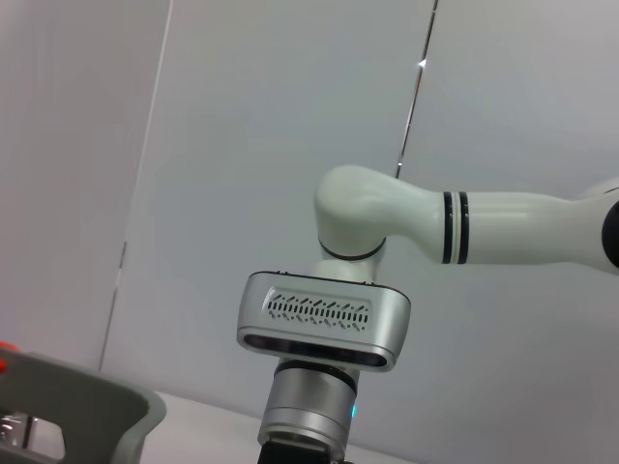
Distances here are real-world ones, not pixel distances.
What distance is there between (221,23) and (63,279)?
43.1 centimetres

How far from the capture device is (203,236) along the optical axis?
887 millimetres

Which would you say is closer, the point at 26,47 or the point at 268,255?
the point at 26,47

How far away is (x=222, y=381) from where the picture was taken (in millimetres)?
883

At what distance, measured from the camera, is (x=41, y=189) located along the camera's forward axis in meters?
0.659

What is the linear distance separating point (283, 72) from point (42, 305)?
18.04 inches

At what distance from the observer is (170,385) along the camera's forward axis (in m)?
0.895

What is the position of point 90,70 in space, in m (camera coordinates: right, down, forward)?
(-0.255, -0.199, 0.712)

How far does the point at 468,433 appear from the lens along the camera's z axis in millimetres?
837

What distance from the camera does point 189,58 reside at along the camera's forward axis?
88.3cm

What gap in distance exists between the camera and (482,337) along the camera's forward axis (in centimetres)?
83.6

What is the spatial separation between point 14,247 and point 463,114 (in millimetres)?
600

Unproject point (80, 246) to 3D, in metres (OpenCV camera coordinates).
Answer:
(-0.288, 0.014, 0.767)

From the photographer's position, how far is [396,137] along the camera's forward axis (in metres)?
0.847

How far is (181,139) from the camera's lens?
2.916 ft

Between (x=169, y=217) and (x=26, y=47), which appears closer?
(x=26, y=47)

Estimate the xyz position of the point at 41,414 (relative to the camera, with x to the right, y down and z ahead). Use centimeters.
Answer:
(-16.2, 11.0, 36.7)

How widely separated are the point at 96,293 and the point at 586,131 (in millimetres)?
716

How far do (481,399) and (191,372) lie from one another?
16.60 inches

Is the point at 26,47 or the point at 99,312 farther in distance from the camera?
the point at 99,312

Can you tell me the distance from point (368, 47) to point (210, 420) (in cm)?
57.2
